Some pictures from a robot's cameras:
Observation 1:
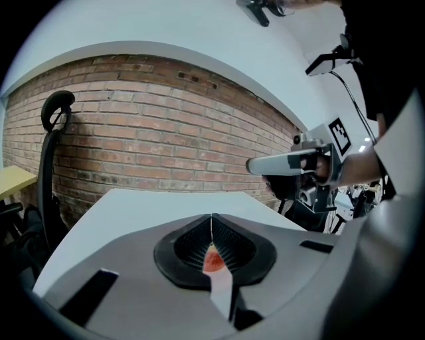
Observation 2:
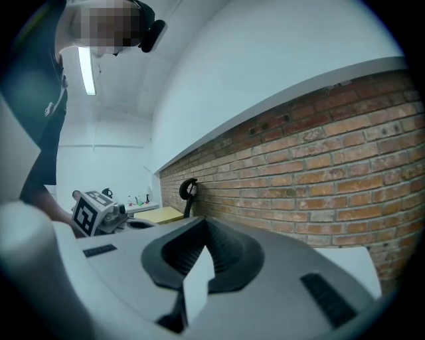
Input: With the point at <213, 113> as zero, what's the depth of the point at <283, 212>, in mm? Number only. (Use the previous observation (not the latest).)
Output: 540
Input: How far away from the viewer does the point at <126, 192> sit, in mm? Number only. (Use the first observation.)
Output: 369
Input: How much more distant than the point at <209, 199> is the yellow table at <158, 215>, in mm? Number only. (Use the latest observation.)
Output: 347
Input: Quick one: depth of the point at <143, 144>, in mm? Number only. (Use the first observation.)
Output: 390
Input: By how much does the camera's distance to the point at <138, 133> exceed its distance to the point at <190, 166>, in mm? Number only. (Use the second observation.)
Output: 937
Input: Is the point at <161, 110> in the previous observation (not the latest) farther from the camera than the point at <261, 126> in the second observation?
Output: no
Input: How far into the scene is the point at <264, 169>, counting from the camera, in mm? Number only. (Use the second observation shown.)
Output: 470
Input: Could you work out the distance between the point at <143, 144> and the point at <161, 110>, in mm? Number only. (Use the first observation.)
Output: 176
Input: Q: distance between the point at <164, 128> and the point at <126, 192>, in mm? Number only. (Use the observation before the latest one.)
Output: 340
